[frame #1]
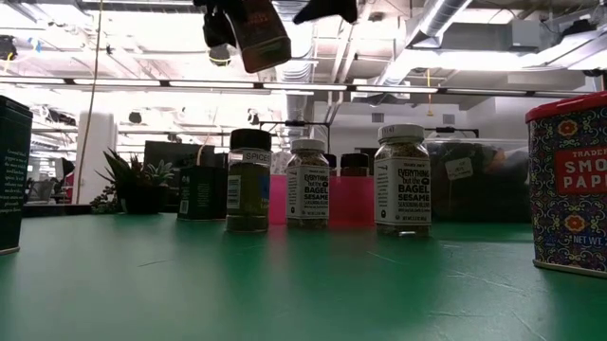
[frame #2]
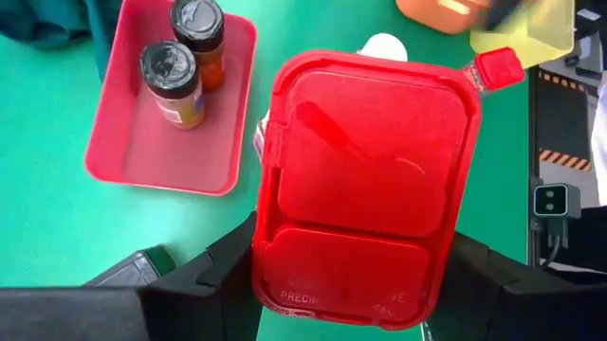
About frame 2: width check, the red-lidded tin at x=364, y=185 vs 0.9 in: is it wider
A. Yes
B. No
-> A
